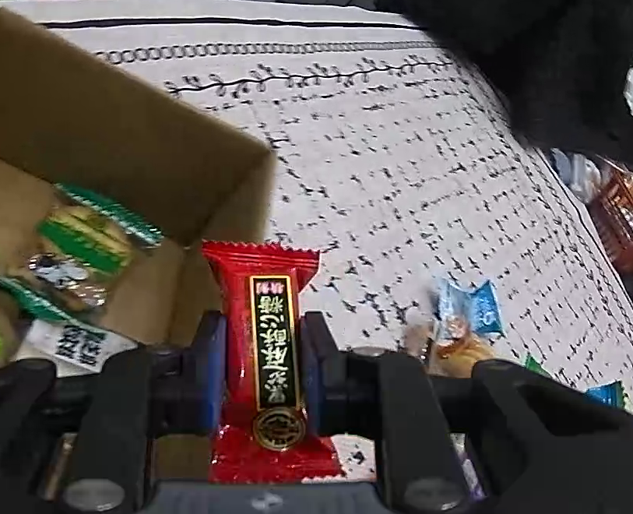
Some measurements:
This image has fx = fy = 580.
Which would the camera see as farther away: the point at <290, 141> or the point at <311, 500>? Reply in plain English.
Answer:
My answer is the point at <290, 141>.
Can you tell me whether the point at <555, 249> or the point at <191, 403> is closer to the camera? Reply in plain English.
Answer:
Closer: the point at <191, 403>
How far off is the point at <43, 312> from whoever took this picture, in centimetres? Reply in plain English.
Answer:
That's 22.5 cm.
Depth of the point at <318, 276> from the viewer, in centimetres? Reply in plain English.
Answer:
It's roughly 37.2 cm from the lens.
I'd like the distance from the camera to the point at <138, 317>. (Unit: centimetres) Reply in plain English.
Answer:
Close to 27.1 cm.
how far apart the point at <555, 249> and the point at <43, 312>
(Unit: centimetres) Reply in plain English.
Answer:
51.1 cm or so.
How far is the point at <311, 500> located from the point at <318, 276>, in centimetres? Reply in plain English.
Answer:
Somewhere around 30.8 cm.
